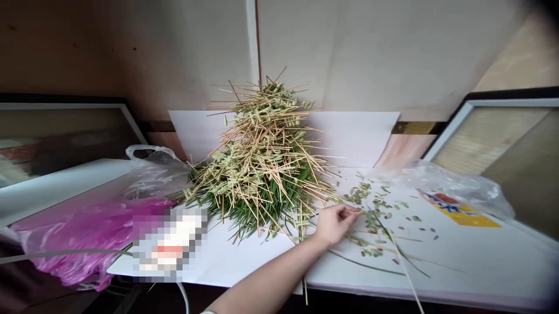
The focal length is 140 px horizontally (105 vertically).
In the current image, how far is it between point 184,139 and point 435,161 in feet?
4.044

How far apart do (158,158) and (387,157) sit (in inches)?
38.35

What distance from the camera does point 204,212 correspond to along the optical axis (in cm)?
42.6

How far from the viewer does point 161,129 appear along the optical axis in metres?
0.757

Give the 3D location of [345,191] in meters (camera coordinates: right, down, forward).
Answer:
(0.281, 0.166, 0.549)

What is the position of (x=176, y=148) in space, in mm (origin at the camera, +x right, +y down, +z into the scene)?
(-577, -83, 823)

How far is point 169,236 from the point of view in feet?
1.180

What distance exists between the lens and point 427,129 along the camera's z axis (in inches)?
26.97

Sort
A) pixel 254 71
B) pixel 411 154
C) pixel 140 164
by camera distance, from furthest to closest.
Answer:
pixel 411 154 > pixel 254 71 > pixel 140 164

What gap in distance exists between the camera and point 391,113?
1.862ft

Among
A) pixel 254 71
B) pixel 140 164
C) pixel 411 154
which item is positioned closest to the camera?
pixel 140 164

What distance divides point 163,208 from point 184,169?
0.590 feet

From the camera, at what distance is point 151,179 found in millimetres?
454

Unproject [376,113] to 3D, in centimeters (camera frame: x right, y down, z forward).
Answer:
(42.5, -25.1, 57.5)

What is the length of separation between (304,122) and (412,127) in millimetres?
687

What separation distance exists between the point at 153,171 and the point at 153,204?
5.30 inches

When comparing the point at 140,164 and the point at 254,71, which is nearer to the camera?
the point at 140,164

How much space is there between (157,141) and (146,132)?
7.9 cm

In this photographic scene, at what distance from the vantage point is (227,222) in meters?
0.403

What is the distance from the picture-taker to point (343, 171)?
0.715 m

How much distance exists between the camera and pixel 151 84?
0.609 meters
